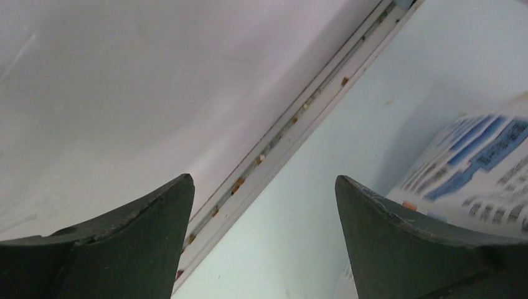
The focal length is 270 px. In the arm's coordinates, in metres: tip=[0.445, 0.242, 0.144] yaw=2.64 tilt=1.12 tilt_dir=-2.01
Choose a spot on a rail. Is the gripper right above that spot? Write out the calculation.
Rail: pixel (280, 137)
Where the gripper would land: (279, 196)
Gap right in the picture ≈ -0.001 m
Gap up in the picture ≈ 0.072 m
Picture right, in the arm's axes = (cos(yaw), sin(yaw)) = (cos(2.64), sin(2.64)) = (-0.877, 0.481)
Picture up, in the arm's axes = (-sin(yaw), cos(yaw)) = (-0.481, -0.877)
Move = gap right × picture right + gap up × picture up = -0.001 × (-0.877, 0.481) + 0.072 × (-0.481, -0.877) = (-0.034, -0.064) m
New position = tip + move = (0.445, 0.242) + (-0.034, -0.064) = (0.411, 0.178) m
Distance to move = √((-0.034)² + (-0.064)²) = 0.072 m
Lined up (within 0.02 m)? 0.072 ≥ 0.02, so no
